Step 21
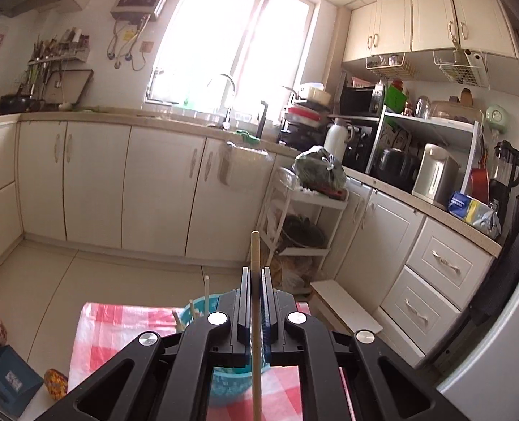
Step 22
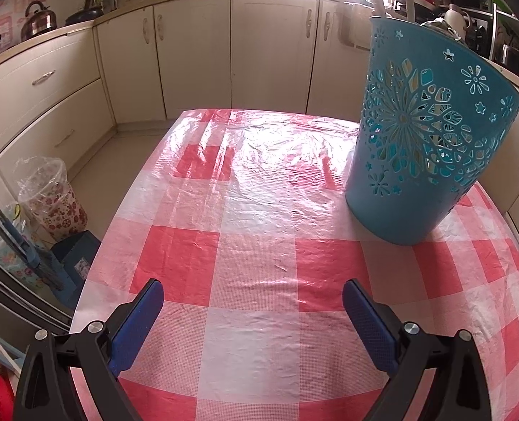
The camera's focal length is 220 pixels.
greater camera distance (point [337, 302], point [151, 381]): point [337, 302]
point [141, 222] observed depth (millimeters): 156
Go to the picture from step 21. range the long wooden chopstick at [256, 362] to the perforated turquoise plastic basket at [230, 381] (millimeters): 139
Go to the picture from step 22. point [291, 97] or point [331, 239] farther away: point [291, 97]
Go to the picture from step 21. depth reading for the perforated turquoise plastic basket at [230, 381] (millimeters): 185
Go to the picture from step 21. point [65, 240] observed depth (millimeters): 902
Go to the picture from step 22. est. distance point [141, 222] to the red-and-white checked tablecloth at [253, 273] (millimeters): 95
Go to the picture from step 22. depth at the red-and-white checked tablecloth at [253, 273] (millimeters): 140
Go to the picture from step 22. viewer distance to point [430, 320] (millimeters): 114
